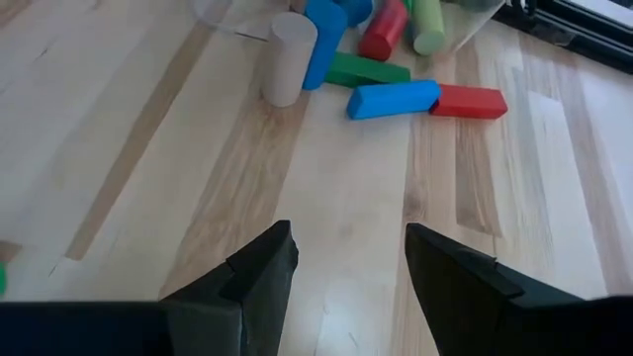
The gripper is over the green bar at (366,72) and must go to the red bar at (466,101). Which way across the image should it move, right or left?
right

Measuring the red bar at (466,101)'s sideways offset from the gripper along the camera's left-to-right axis, is it positive or negative?
positive

Which sideways error, right or left from the camera's view, does the blue bar at (393,99) have when the gripper is the reference?
right

If this image had been mistakenly mirrored left-to-right, on which side of the tan cylinder at (287,44) would the blue bar at (393,99) appear, right or left?
left

